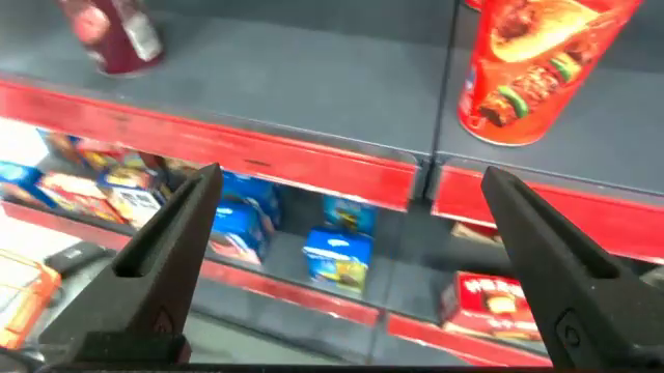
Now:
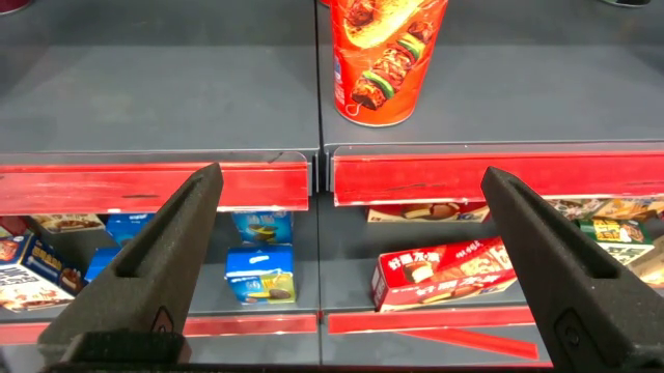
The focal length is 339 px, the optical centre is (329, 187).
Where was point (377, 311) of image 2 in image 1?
[440, 327]
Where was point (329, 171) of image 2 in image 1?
[435, 179]
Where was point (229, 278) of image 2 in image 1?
[307, 252]
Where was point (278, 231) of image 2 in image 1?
[361, 221]
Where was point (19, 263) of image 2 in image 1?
[150, 193]
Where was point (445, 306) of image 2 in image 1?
[518, 346]
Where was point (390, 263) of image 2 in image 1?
[468, 284]
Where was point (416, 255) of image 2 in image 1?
[499, 283]
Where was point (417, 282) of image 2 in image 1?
[494, 312]
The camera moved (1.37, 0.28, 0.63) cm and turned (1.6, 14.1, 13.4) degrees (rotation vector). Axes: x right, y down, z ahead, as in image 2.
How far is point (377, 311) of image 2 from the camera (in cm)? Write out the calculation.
Same point in image 1: (440, 327)
Lens distortion: small
With the camera's turn undone = (440, 327) rotated by (-1.6, -14.1, -13.4) degrees = (383, 311)
Shift in x = 383 - 377 = 6 px, too small to triangulate
Depth by eye ~ 57.6 cm
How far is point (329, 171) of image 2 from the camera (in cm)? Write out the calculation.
Same point in image 1: (435, 179)
Lens distortion: small
With the camera's turn undone = (435, 179) rotated by (-1.6, -14.1, -13.4) degrees = (346, 175)
Shift in x = 346 - 329 = 17 px
Pixels from centre = 346 - 329 = 17 px
Depth = (focal length * move right - pixels from centre * move ahead) / shift = (339 * 1.37 - 17 * 0.63) / 17 = (464.43 - 10.71) / 17 = 453.72 / 17 = 26.7 cm
